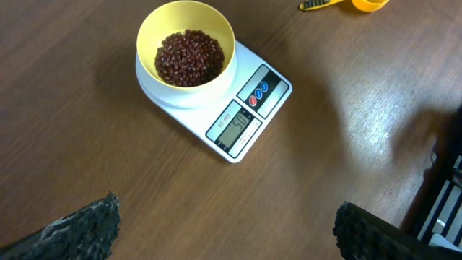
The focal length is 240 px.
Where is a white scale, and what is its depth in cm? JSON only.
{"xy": [227, 118], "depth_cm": 33.5}
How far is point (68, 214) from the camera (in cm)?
31.2
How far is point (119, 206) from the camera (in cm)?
31.9
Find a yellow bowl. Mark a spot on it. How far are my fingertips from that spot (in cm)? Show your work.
Where the fingertips would meet: pixel (229, 213), depth ~ 9.5 cm
Yellow bowl: pixel (180, 15), depth ~ 31.4 cm
Forward = object depth - fingertip depth = 31.4 - 9.5 = 21.9 cm
Right of the fingertips ~ -6.7 cm
Down from the fingertips ~ -18.8 cm
Total distance = sqrt(forward**2 + right**2 + down**2) = sqrt(21.9**2 + (-6.7)**2 + (-18.8)**2) = 29.6 cm
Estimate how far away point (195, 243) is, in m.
0.32
